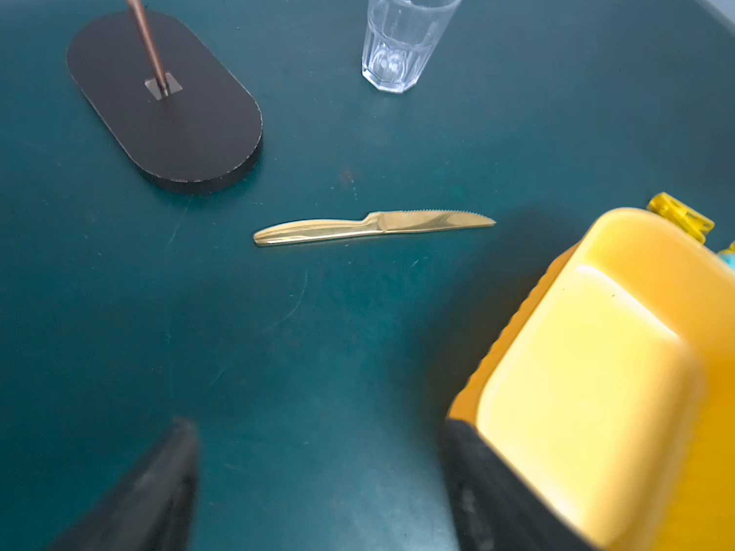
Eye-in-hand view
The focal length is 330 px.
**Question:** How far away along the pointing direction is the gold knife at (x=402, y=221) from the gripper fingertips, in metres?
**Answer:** around 0.213 metres

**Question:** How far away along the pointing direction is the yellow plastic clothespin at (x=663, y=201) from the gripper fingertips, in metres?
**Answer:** around 0.253 metres

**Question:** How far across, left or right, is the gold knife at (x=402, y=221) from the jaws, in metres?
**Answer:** right: 0.070 metres

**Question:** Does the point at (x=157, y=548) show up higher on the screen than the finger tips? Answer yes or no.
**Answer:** no

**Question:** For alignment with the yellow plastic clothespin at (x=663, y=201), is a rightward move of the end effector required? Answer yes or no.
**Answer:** yes

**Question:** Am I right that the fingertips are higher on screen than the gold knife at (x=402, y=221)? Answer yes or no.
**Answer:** no

